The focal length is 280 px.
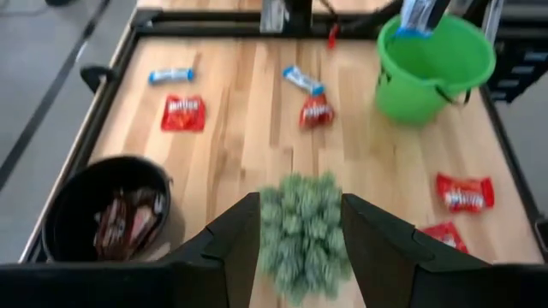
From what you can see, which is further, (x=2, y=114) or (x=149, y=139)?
(x=2, y=114)

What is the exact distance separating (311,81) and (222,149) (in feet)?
0.715

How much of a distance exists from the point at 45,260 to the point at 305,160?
0.422 m

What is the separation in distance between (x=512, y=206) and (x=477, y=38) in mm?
268

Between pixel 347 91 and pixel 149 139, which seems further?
pixel 347 91

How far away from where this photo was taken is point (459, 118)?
508 millimetres

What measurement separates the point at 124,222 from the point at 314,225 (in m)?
0.259

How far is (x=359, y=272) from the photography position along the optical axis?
88 millimetres

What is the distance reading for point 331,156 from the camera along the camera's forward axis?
1.568 ft

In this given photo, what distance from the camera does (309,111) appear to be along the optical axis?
1.625 ft

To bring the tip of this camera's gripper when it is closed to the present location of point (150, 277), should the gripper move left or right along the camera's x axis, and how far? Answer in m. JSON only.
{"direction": "left", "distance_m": 0.026}

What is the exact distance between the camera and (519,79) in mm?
660

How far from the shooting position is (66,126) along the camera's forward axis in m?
1.555

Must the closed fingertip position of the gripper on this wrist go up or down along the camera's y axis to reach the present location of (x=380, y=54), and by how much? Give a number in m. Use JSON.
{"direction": "up", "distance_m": 0.171}

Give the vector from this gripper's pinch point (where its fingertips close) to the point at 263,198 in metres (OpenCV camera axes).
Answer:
(-0.026, 0.032, 0.224)

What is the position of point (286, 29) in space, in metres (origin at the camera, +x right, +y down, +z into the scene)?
(0.022, -0.280, 0.608)

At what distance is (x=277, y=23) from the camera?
60.7 cm

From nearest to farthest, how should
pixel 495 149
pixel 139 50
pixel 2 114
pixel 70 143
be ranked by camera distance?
1. pixel 495 149
2. pixel 139 50
3. pixel 70 143
4. pixel 2 114

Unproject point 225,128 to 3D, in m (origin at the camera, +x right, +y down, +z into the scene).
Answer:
(-0.093, -0.051, 0.510)

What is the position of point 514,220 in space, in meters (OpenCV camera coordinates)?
(0.363, 0.097, 0.419)

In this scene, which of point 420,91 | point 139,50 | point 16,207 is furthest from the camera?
point 16,207

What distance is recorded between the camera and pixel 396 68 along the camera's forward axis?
1.294 ft

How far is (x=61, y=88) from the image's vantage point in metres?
1.700

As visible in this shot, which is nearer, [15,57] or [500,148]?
[500,148]

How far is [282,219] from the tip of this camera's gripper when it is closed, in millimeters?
200

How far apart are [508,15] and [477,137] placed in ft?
1.083

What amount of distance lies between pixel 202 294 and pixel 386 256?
4.8cm
